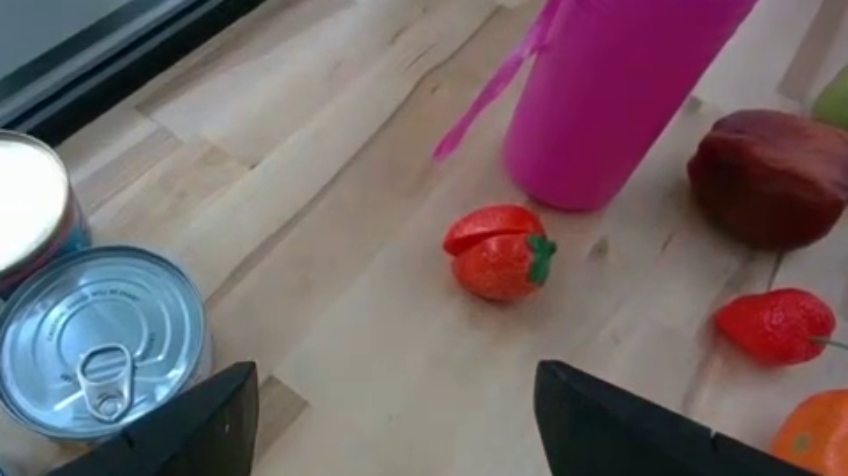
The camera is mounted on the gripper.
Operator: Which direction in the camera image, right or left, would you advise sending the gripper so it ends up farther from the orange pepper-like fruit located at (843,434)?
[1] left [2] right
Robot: 1
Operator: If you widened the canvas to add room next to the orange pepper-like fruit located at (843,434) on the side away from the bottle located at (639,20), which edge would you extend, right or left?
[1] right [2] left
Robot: 1
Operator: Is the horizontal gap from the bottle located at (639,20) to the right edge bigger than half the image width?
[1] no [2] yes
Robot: 1
